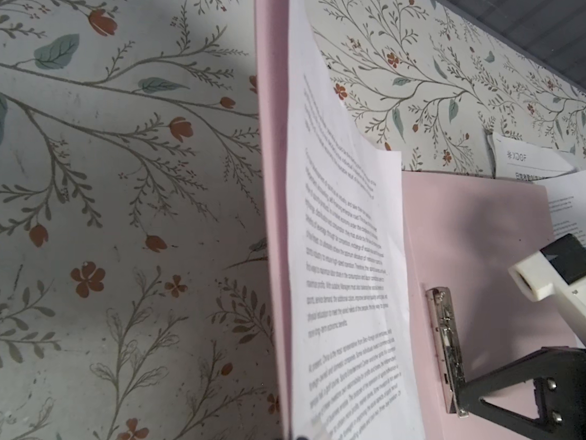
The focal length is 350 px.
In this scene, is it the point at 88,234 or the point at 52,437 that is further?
the point at 88,234

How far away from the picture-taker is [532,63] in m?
0.55

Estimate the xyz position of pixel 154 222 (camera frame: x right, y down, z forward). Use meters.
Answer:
(-0.082, 0.002, 0.211)

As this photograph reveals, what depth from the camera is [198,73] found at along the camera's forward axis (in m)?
0.26

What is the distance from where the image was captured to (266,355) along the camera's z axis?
0.22 meters

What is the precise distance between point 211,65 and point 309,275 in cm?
20.5

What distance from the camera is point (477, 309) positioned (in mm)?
333

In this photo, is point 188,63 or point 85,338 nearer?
point 85,338

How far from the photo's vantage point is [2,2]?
205 mm

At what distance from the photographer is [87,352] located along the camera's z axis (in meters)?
0.17

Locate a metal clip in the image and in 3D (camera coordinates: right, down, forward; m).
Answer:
(447, 345), at (0.131, 0.101, 0.295)

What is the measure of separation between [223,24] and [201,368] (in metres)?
0.23

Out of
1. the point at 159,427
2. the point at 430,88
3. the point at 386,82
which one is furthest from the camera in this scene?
the point at 430,88

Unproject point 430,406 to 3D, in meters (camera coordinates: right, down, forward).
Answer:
(0.109, 0.140, 0.273)

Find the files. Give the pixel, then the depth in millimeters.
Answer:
[339, 268], 133 millimeters

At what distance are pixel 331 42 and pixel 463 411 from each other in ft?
1.04

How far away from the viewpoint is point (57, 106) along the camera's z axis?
8.01 inches

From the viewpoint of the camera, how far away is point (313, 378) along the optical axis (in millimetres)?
96

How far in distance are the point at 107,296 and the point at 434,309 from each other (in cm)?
25.1
